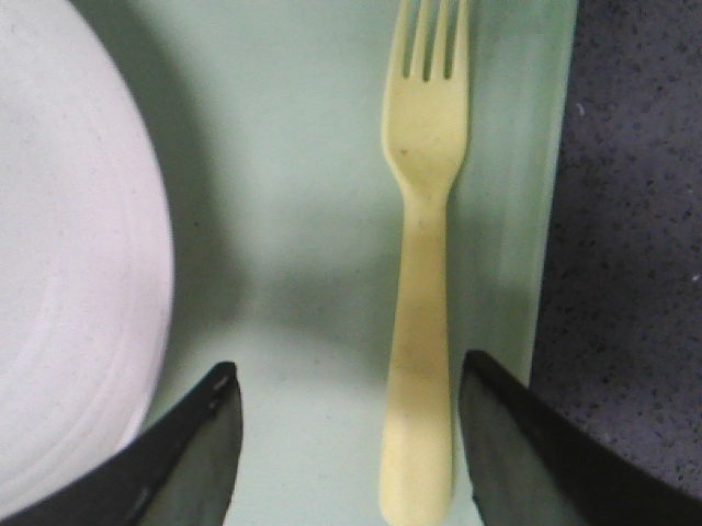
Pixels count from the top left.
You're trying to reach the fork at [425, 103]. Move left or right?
The fork at [425, 103]? right.
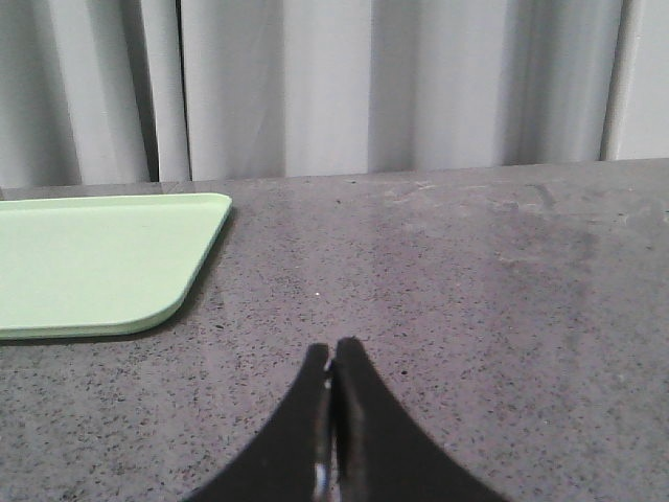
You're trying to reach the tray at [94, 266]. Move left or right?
The tray at [94, 266]? left.
